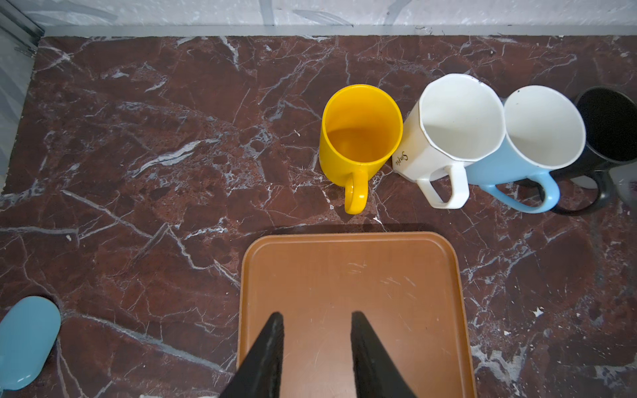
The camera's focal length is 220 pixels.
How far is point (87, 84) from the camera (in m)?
0.332
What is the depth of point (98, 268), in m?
0.282
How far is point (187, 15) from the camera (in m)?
0.361
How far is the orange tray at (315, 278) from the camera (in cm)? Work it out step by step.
True span ≈ 27.4 cm
Edge pixels: (239, 315), (464, 315)
Apparent span = 464 - 239 = 225 px
Distance from the camera = focal length × true span / apparent span = 220 × 27.4 / 225 = 26.8 cm
